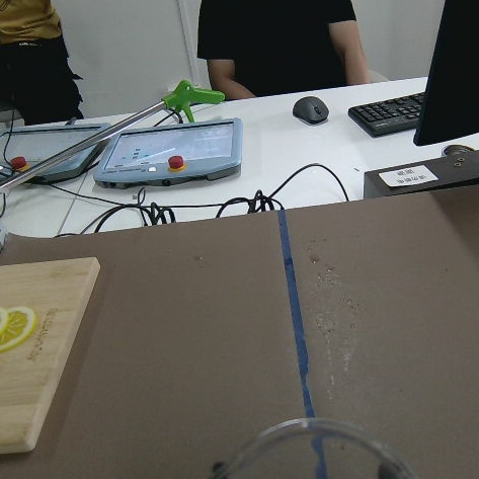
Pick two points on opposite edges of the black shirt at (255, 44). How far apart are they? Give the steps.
Real span ≈ 42.3 cm
Opposite edges: (198, 44), (331, 44)
Span in the image = 331 − 198 = 133 px
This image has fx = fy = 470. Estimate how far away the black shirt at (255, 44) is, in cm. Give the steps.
Depth = focal length × real span ÷ span in the image = 470 × 42.3 ÷ 133 = 149.5 cm
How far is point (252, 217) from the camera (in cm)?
63.7
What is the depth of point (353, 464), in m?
0.362
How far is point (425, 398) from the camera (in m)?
0.402
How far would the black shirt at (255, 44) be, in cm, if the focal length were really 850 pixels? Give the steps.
Depth = focal length × real span ÷ span in the image = 850 × 42.3 ÷ 133 = 270.3 cm
